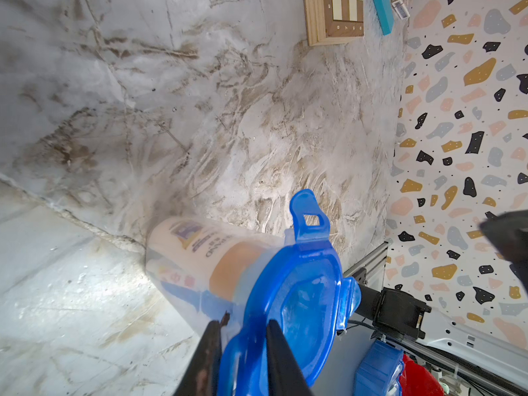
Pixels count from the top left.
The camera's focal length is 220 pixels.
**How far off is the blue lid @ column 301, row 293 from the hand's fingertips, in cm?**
4 cm.

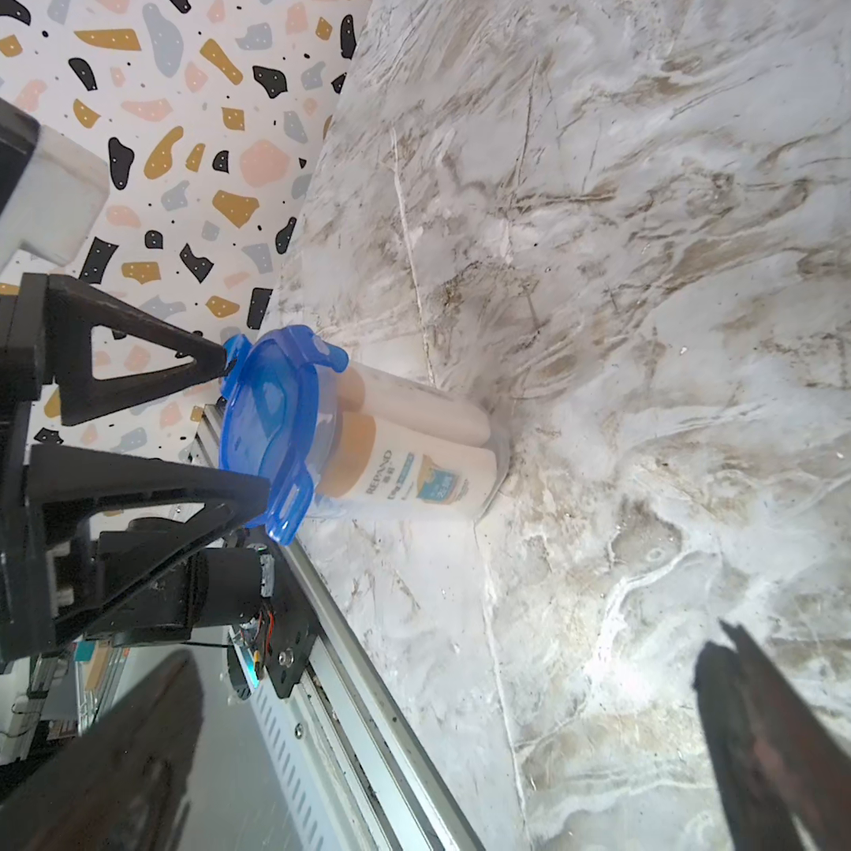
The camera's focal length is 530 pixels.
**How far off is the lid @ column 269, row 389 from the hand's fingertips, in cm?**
18 cm.

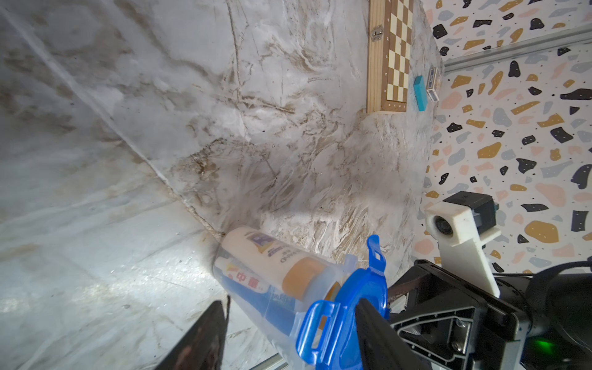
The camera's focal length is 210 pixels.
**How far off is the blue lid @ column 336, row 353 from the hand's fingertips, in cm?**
6 cm.

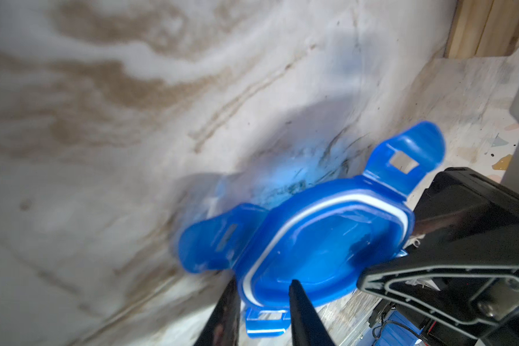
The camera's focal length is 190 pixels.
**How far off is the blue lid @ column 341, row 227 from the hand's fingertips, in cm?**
5 cm.

